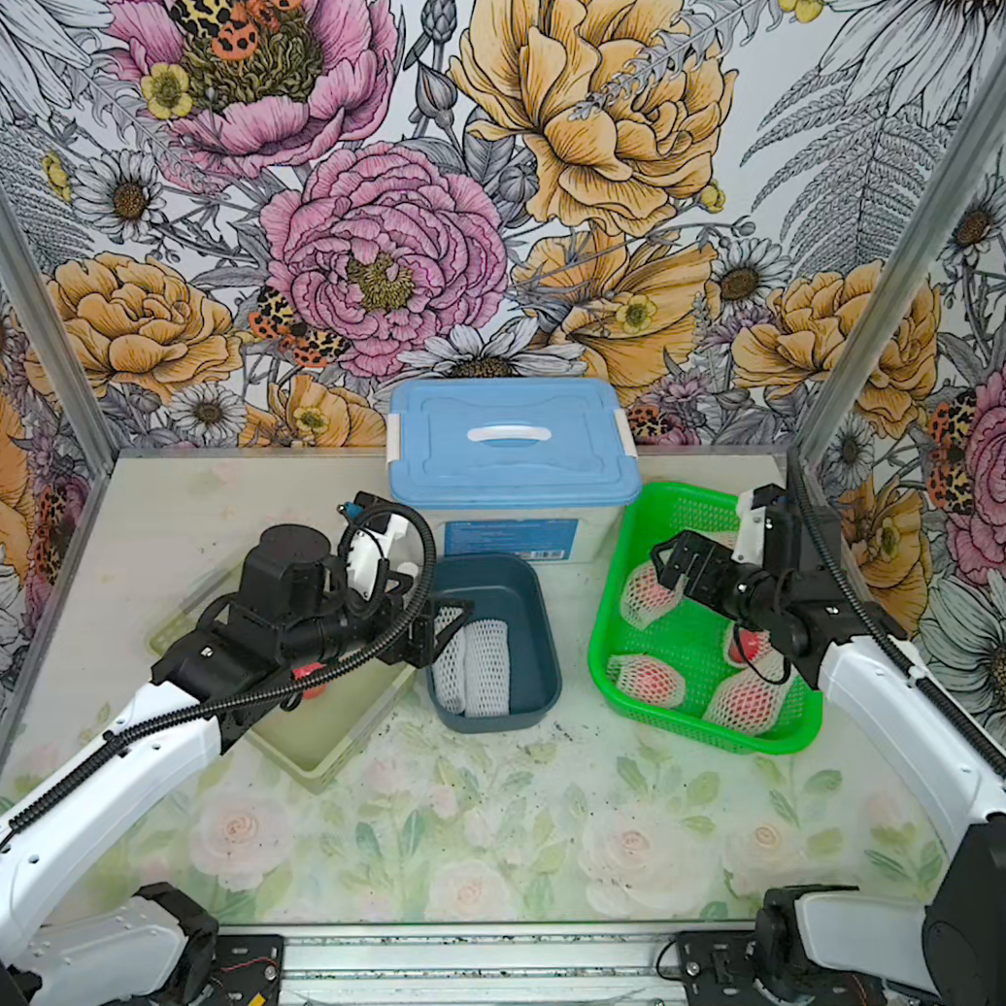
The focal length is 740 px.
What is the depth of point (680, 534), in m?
0.802
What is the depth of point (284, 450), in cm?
127.4
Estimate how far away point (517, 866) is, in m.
0.825
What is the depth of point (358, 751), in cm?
90.6
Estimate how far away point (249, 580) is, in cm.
57.1
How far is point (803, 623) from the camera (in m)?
0.621
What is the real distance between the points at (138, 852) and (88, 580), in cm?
41.1
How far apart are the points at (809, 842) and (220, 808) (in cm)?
68.1
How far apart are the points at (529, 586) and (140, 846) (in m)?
0.571
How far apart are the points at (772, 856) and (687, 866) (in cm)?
9.9
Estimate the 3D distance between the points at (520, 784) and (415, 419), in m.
0.499
